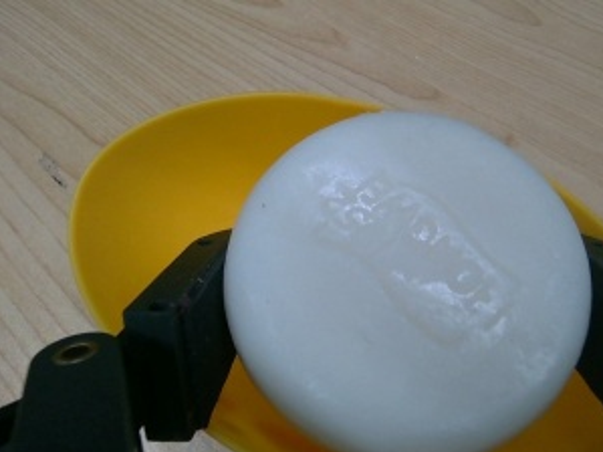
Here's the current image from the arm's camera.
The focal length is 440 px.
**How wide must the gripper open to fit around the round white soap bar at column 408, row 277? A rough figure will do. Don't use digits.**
six centimetres

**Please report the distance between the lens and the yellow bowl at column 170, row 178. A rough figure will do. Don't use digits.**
eleven centimetres

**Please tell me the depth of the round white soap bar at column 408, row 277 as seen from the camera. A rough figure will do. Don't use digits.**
seven centimetres

